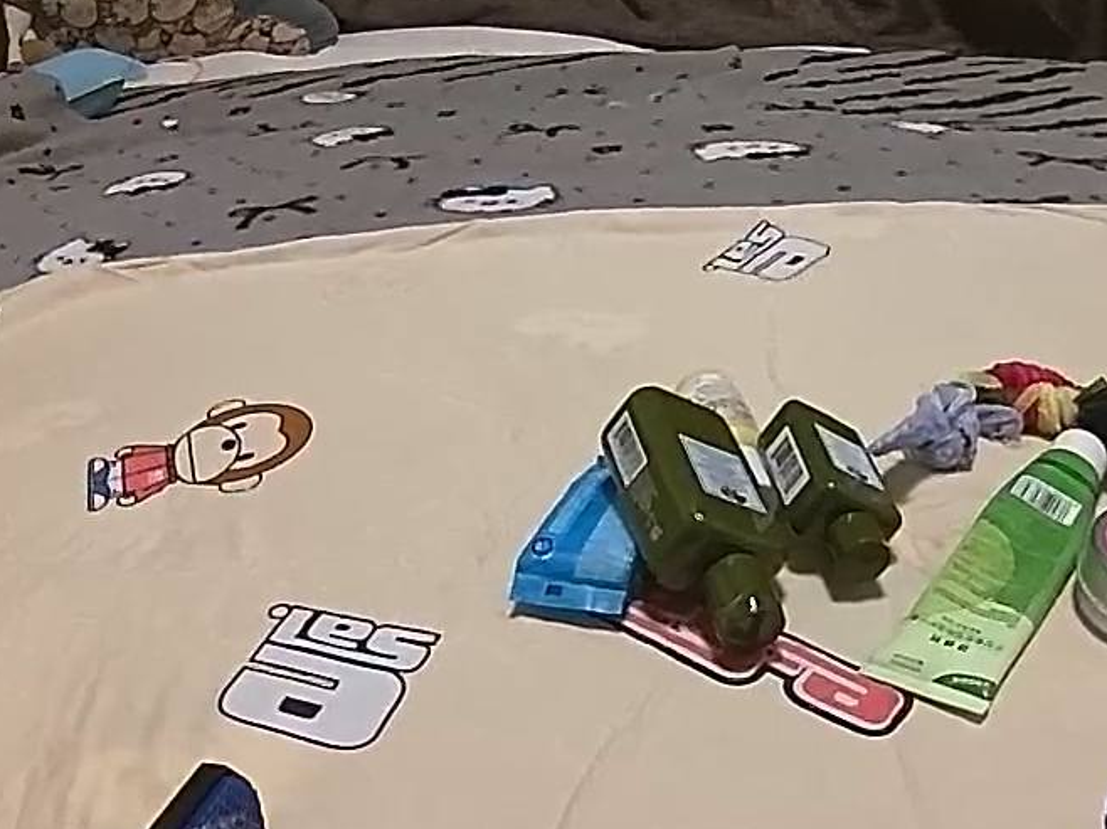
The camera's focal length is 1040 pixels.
Operator: Using the green tube at 1003,567 as the anchor, say whether the blue packet at 569,550 is right or left of it in the image. Format: JSON
Robot: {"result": "left"}
Operator: Is the blue packet at 569,550 over 76 mm across? Format: JSON
Robot: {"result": false}
